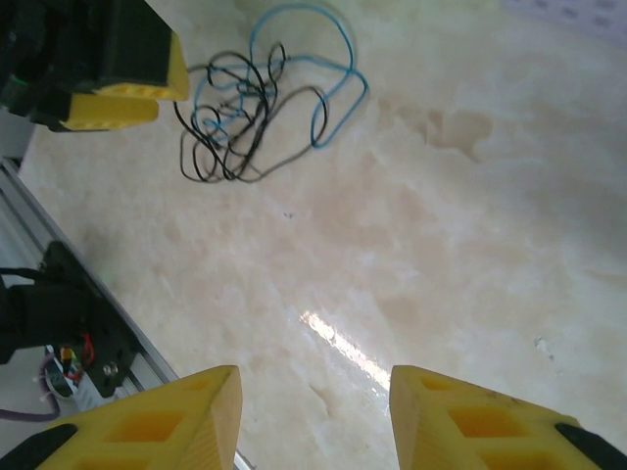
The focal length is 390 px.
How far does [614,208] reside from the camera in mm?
187

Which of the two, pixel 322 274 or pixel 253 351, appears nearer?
pixel 322 274

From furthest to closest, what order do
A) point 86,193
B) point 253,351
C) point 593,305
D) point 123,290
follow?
1. point 86,193
2. point 123,290
3. point 253,351
4. point 593,305

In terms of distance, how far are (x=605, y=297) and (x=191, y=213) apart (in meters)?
0.30

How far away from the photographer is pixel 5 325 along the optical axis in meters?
0.32

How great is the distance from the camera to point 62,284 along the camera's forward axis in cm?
41.7

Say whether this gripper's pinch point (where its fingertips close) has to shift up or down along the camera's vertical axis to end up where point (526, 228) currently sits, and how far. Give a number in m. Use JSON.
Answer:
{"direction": "up", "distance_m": 0.041}

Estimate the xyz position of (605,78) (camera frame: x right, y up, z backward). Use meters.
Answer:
(0.148, 0.081, -0.193)

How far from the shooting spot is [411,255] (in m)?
0.24

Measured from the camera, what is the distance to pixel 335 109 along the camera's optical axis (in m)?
0.27

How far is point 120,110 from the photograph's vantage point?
0.874ft

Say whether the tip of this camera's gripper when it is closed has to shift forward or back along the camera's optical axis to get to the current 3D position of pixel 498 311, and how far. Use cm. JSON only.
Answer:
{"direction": "forward", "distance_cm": 11.7}

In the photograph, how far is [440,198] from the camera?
0.23 meters

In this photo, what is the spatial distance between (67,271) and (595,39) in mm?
504

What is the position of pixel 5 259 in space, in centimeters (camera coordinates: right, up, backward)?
(-42.9, -2.9, -53.0)

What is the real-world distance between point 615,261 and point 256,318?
22.6 cm

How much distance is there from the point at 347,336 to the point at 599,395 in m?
0.14

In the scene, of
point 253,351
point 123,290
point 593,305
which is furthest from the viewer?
point 123,290

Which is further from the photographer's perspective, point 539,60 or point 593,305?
point 539,60

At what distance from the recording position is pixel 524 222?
0.680 feet

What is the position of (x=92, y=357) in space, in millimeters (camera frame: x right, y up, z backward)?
(-224, -121, -387)

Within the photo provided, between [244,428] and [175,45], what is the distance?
0.886 ft

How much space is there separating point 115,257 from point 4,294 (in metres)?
0.10

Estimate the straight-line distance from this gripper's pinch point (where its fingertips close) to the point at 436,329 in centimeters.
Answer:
15.3

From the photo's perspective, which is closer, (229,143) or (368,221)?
(368,221)

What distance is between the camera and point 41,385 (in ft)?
1.44

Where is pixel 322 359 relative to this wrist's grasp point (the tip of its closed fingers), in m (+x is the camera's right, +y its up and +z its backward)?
(0.006, -0.047, -0.170)
